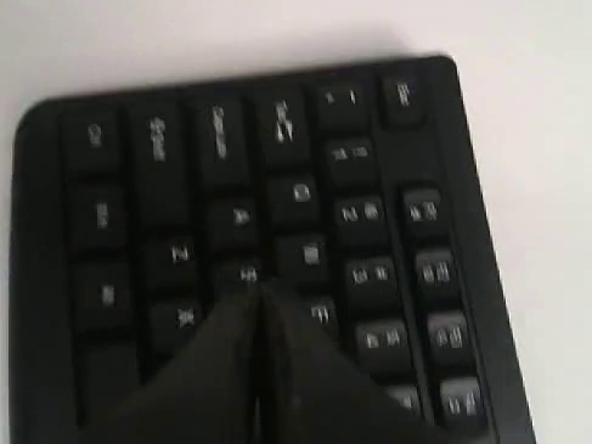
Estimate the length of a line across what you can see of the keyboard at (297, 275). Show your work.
Physical size ≈ 14.2 cm
Edges: (10, 275), (497, 275)
Size in pixels = 497 − 10 = 487 px
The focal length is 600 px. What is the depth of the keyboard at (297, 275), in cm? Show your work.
Depth = focal length × physical size / size in pixels = 600 × 14.2 / 487 = 17.5 cm
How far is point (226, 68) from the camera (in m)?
0.199
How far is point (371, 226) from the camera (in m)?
0.175
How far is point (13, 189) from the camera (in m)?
0.181
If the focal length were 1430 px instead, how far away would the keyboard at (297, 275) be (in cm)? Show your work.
Depth = focal length × physical size / size in pixels = 1430 × 14.2 / 487 = 41.7 cm
